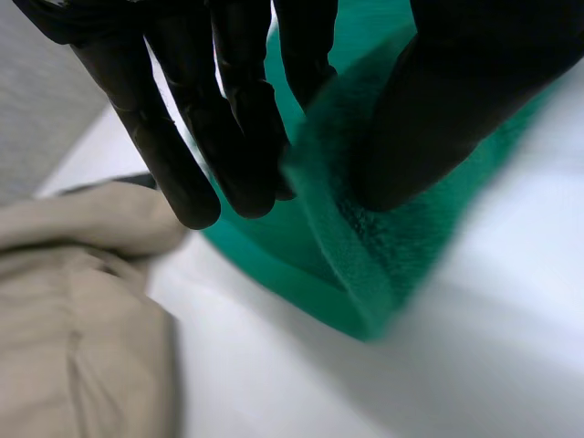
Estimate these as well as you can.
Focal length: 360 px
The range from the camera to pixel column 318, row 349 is 21.7 cm.
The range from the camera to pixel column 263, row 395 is 21.4 cm.
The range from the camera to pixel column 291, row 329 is 22.9 cm.
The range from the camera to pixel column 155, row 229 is 32.3 cm.
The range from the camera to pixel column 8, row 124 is 60.6 cm.
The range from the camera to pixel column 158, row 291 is 29.4 cm.
